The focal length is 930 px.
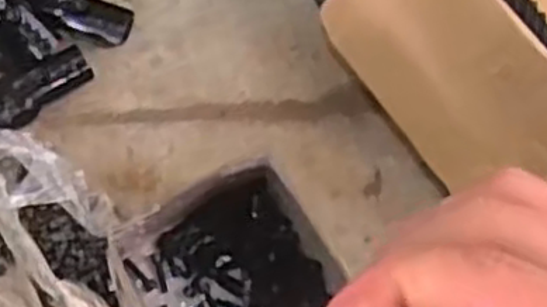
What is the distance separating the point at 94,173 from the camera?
0.74m

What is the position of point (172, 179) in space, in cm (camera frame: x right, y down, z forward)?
(-8.2, 2.1, 74.1)

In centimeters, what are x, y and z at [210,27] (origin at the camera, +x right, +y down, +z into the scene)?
(-5.5, -10.8, 79.3)

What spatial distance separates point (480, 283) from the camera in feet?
0.81

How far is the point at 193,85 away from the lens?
75.9cm

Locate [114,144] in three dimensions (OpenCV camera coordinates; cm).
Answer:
(-12.9, -0.7, 74.5)

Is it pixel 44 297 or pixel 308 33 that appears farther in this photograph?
pixel 308 33

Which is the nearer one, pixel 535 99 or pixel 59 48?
pixel 535 99

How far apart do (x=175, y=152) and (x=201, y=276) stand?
104mm

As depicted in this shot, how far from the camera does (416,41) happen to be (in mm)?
701

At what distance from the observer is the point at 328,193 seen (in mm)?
747

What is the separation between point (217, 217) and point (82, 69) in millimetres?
161

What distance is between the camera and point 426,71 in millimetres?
704

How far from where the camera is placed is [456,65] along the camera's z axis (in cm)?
68.7

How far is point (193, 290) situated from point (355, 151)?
176mm

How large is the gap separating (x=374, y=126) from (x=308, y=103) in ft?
0.19

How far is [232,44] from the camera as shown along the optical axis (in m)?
0.79

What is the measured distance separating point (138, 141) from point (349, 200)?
177 mm

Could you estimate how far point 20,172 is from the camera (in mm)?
680

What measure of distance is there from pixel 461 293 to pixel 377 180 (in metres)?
0.51

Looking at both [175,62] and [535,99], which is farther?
[175,62]
